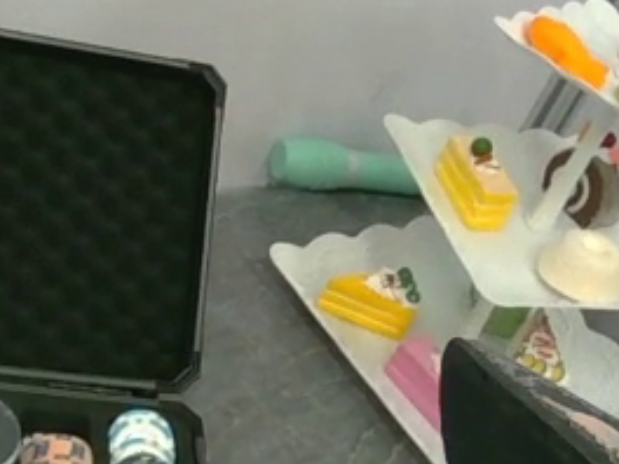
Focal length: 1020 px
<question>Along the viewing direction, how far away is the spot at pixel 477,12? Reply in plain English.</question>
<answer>Seen from the camera, the spot at pixel 477,12 lies at a depth of 921 mm.</answer>
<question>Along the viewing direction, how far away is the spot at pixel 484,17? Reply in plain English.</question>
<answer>Seen from the camera, the spot at pixel 484,17 lies at a depth of 929 mm.</answer>
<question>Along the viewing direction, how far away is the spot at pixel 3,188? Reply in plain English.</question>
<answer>Seen from the camera, the spot at pixel 3,188 lies at a depth of 600 mm.</answer>
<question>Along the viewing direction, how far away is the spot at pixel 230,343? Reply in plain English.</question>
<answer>Seen from the camera, the spot at pixel 230,343 lies at a depth of 736 mm.</answer>
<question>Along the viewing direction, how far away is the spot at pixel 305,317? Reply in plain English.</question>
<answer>Seen from the camera, the spot at pixel 305,317 lies at a depth of 786 mm.</answer>
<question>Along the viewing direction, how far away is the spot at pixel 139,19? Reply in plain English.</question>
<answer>Seen from the camera, the spot at pixel 139,19 lies at a depth of 743 mm.</answer>
